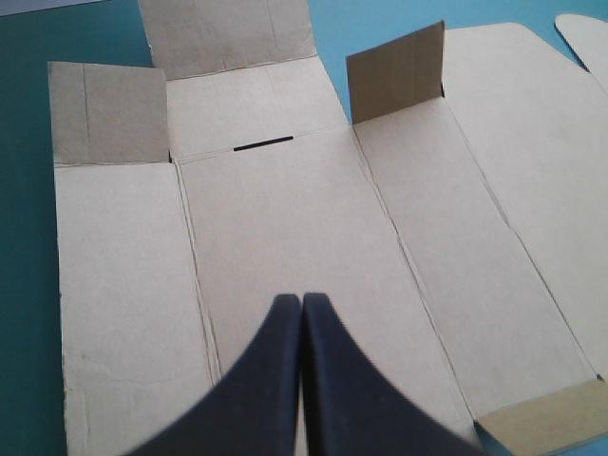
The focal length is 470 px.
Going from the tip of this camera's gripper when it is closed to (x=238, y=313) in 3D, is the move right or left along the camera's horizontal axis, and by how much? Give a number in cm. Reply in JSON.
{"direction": "left", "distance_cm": 5.1}

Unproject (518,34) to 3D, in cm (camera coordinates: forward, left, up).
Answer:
(53.7, -24.6, 19.3)

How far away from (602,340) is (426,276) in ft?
0.463

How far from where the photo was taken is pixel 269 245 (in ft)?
1.330

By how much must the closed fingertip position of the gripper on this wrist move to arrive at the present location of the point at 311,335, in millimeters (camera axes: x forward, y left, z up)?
(-26, -1, 5)

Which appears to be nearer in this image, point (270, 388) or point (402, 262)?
point (270, 388)

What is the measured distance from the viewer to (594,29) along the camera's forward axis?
0.542m

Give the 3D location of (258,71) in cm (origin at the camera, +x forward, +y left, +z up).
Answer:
(50.4, 4.4, 14.3)

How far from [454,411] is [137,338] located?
0.798ft

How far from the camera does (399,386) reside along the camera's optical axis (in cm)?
35.2

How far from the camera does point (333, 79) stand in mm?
500

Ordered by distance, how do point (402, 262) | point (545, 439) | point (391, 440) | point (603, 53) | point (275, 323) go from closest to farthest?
point (391, 440) → point (275, 323) → point (545, 439) → point (402, 262) → point (603, 53)

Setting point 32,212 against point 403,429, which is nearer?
point 403,429

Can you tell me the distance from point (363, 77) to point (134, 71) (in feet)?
0.684

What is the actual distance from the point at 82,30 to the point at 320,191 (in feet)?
1.094

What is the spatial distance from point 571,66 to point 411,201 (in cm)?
25.5

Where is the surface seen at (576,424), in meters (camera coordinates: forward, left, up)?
(0.317, -0.185, -0.147)

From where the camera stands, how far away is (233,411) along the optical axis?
68 mm

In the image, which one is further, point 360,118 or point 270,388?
point 360,118

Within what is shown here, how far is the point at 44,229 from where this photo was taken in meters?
0.412

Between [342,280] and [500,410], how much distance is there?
0.483 ft

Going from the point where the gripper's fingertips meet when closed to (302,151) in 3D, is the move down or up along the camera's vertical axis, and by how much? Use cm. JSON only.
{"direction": "up", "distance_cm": 8.3}

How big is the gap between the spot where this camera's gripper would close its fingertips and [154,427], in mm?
271

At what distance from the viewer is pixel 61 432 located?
13.15 inches

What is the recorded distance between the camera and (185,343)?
14.32 inches

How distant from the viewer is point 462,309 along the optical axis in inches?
15.00

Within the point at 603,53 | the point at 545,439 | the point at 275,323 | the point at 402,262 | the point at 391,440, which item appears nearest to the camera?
the point at 391,440
